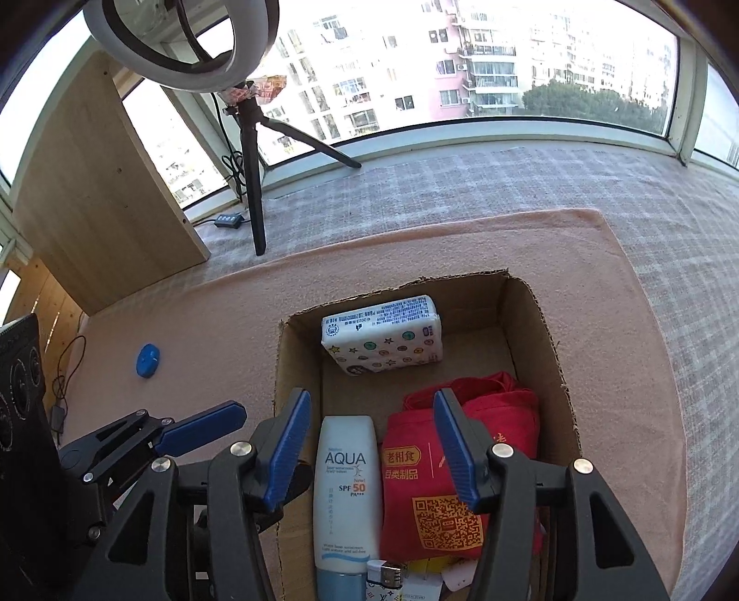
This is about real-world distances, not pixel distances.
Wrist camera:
Question: dist point 470,192 to point 400,248?
Answer: approx 4.8 inches

Question: What's the depth of point 315,130 in this frame?
Answer: It's 14.7 inches away.

Question: Range to point 215,229?
Answer: Somewhere near 16.7 inches.

